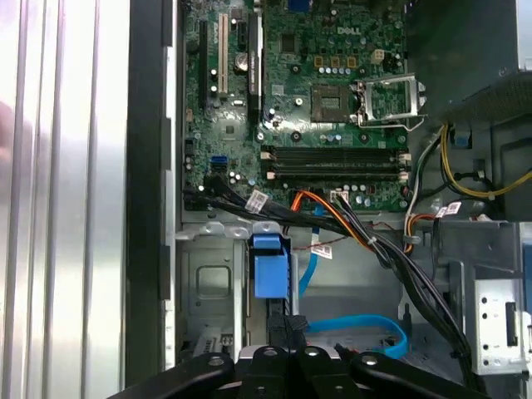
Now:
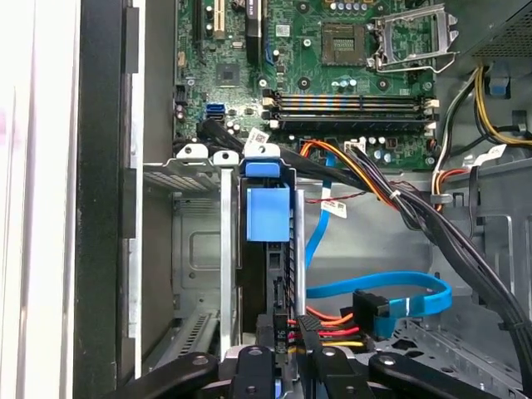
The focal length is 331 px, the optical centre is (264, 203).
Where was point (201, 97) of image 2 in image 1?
[206, 148]
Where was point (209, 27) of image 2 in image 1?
[213, 88]
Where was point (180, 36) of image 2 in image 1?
[188, 94]
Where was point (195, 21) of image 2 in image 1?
[201, 83]
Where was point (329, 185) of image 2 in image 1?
[317, 231]
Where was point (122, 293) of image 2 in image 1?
[161, 344]
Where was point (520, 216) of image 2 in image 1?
[470, 264]
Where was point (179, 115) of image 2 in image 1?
[188, 166]
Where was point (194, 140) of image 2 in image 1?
[202, 191]
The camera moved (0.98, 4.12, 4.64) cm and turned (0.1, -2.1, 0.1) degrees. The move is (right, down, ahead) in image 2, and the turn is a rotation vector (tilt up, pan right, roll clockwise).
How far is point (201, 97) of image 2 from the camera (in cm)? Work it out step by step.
Same point in image 1: (206, 148)
Lens distortion: small
Without the rotation = (206, 148) rotated by (-0.1, 2.1, -0.1) degrees = (218, 149)
Shift in y = 149 - 97 = 52 px
Pixels from centre = 149 - 203 = -54 px
Depth = (focal length * move down - pixels from centre * move ahead) / shift = (331 * 4.12 - (-54) * 4.64) / 52 = (1363.72 - (-250.56)) / 52 = 1614.28 / 52 = 31.0 cm
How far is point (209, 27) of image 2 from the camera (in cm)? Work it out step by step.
Same point in image 1: (213, 88)
Lens distortion: small
Without the rotation = (213, 88) rotated by (-0.1, 2.1, -0.1) degrees = (225, 89)
Shift in y = 89 - 27 = 62 px
Pixels from centre = 89 - 203 = -114 px
Depth = (focal length * move down - pixels from centre * move ahead) / shift = (331 * 4.12 - (-114) * 4.64) / 62 = (1363.72 - (-528.96)) / 62 = 1892.68 / 62 = 30.5 cm
